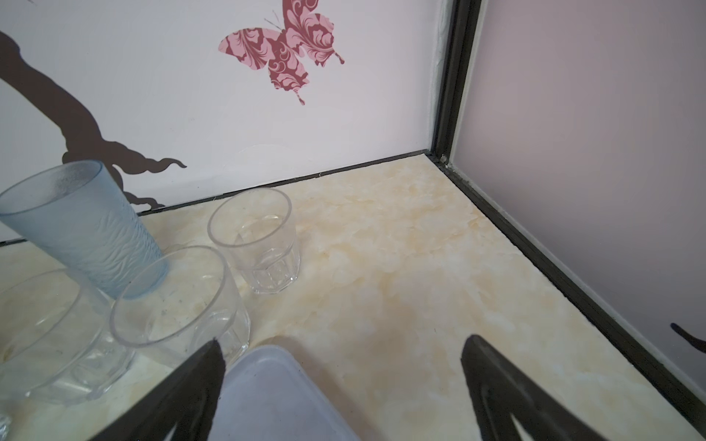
**Question:** Report the depth difference of pixel [135, 171] with respect to pixel [600, 39]. Report lengths in m. Number only.
**Answer:** 0.181

**Question:** Camera-to-pixel [458, 113] range in m? Number only.
**Answer:** 0.458

**Question:** Can you estimate how far pixel [303, 397] is from pixel [89, 58] in m? Number only.
**Answer:** 0.480

